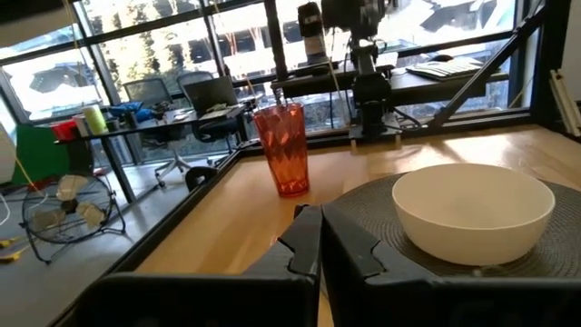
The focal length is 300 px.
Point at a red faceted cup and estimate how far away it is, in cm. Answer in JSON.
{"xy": [279, 119], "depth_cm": 48.5}
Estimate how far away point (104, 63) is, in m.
3.493
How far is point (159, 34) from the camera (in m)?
3.266
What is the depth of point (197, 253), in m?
0.426
